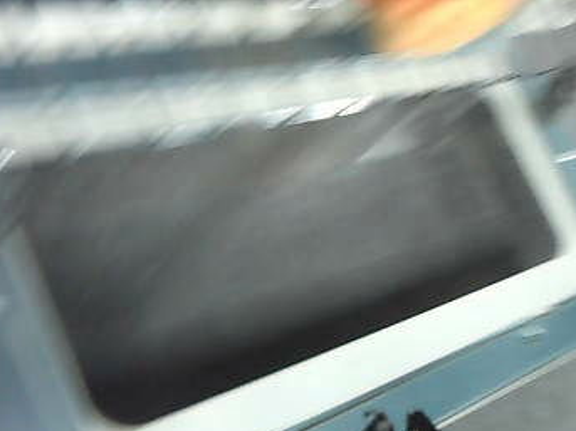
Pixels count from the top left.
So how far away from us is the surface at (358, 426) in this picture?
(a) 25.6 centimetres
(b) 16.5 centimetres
a
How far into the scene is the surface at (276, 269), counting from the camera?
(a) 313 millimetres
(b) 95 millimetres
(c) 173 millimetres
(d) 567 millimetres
a
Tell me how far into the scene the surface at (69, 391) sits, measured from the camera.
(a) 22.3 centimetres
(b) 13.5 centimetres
a
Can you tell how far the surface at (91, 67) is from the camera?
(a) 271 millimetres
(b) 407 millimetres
a
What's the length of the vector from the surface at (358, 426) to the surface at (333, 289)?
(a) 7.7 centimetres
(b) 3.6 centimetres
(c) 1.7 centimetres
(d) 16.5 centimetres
a
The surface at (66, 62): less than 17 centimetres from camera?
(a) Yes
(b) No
b
